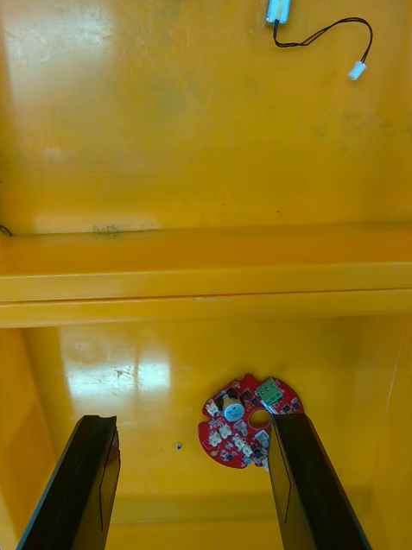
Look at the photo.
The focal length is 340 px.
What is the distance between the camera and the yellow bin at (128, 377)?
28.0 cm
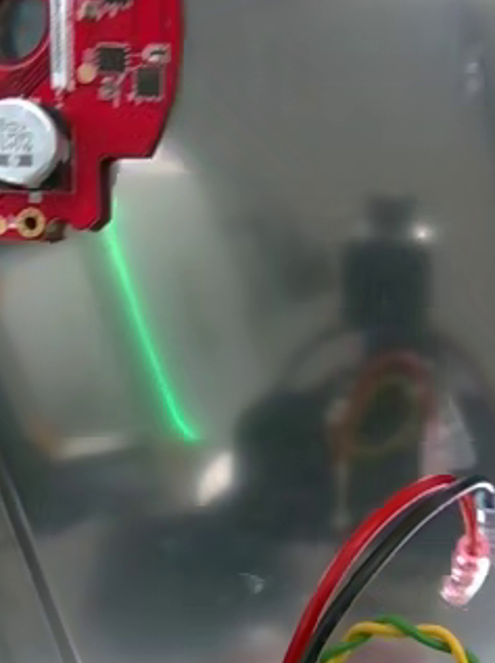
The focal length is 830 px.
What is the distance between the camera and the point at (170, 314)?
19.0 cm
